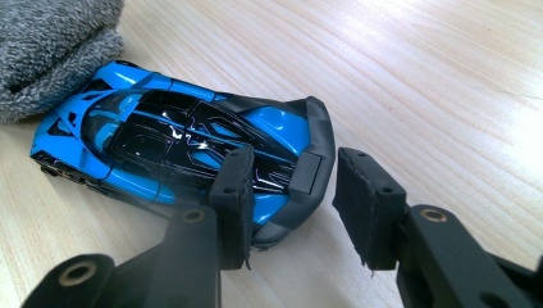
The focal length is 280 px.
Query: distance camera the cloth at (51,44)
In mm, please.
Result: About 135 millimetres
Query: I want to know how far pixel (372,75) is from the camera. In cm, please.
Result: About 17.6 centimetres
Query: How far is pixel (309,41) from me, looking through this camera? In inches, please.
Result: About 7.6 inches
